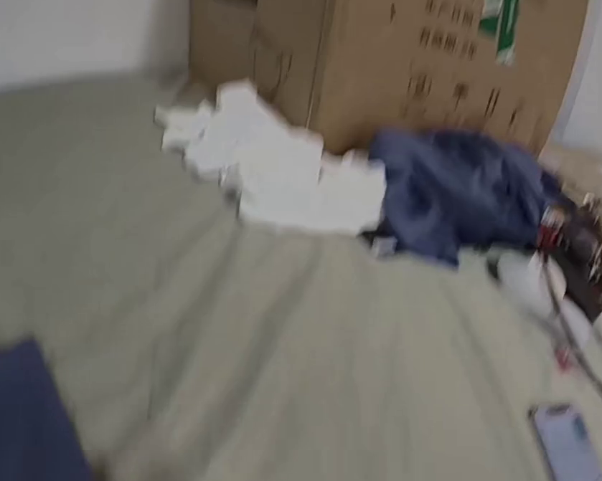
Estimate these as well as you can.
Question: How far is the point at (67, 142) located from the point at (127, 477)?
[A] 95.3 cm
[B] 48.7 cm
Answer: [B] 48.7 cm

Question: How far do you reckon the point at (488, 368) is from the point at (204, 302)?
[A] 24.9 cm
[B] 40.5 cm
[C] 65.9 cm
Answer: [A] 24.9 cm

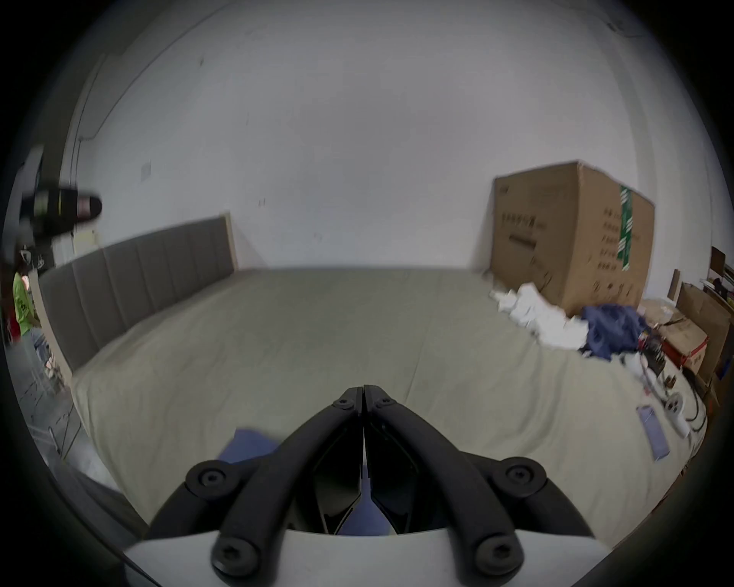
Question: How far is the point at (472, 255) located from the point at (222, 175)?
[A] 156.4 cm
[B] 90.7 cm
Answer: [A] 156.4 cm

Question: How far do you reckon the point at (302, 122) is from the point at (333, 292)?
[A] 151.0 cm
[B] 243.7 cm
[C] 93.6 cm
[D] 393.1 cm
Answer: [C] 93.6 cm

